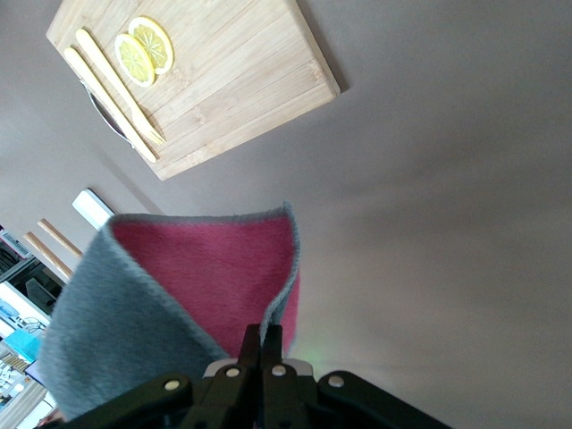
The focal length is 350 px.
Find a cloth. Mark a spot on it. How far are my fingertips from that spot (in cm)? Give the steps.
Where the fingertips would meet: pixel (265, 341), depth ≈ 16.4 cm
Cloth: pixel (164, 294), depth ≈ 17.8 cm
Forward = object depth − fingertip depth = 17.8 − 16.4 = 1.4 cm
Right of the fingertips ≈ -5.3 cm
Down from the fingertips ≈ -1.9 cm
Straight-line distance = √(forward² + right² + down²) = √(1.4² + (-5.3)² + (-1.9)²) = 5.8 cm
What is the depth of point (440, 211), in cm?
36.2
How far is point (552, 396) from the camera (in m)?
0.462
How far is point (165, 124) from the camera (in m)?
0.444
